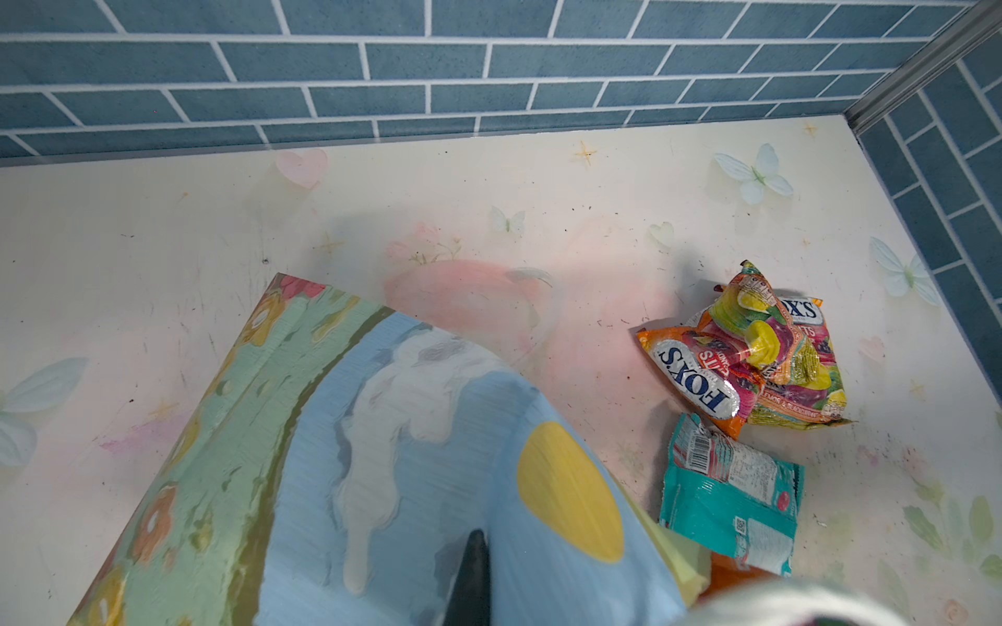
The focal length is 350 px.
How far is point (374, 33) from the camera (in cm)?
32.7
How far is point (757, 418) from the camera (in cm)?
36.6
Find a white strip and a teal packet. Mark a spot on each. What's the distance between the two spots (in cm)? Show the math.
White strip: pixel (214, 44), depth ≈ 30.8 cm
Teal packet: pixel (732, 492), depth ≈ 32.2 cm
Offset in the image plane ≈ 59.4 cm
Depth offset = 32.2 − 30.8 = 1.4 cm
Distance = √(offset in the image plane² + depth offset²) = √(59.4² + 1.4²) = 59.4 cm
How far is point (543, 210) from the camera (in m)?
0.418
